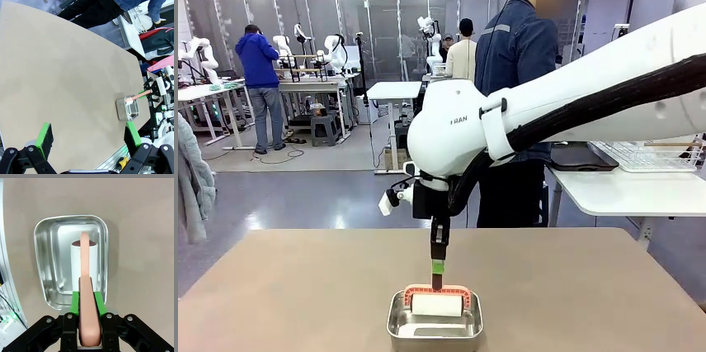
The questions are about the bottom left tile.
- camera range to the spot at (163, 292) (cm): 29.1
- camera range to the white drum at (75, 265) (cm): 19.2
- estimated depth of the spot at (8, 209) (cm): 26.0
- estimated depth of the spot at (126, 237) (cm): 26.0
